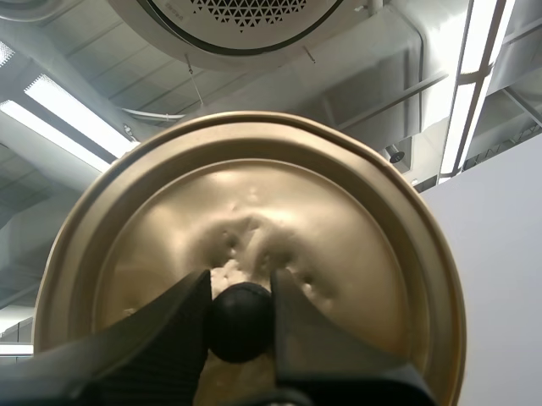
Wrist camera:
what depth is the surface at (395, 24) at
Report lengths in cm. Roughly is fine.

151 cm

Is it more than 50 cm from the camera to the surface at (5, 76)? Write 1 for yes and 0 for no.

1

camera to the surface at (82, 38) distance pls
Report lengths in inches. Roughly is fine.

51 in

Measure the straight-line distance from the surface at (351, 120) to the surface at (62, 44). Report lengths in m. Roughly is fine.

1.43 m

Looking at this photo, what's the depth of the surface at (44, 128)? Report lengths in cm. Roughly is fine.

119 cm

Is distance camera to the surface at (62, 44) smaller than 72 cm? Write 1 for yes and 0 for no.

0

